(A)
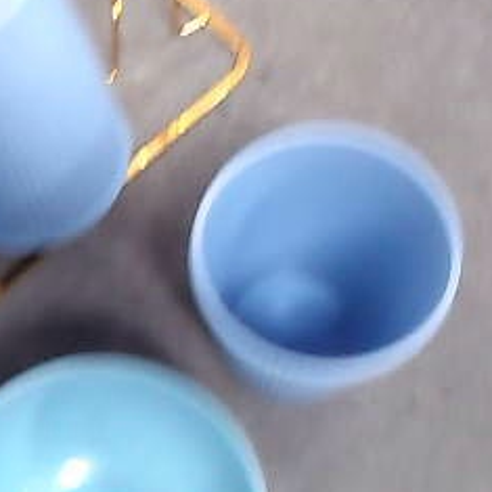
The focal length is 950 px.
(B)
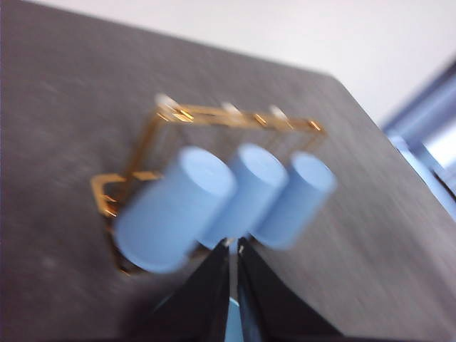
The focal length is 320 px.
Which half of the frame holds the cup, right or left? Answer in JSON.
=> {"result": "left"}
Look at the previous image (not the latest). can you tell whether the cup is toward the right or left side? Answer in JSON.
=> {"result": "right"}
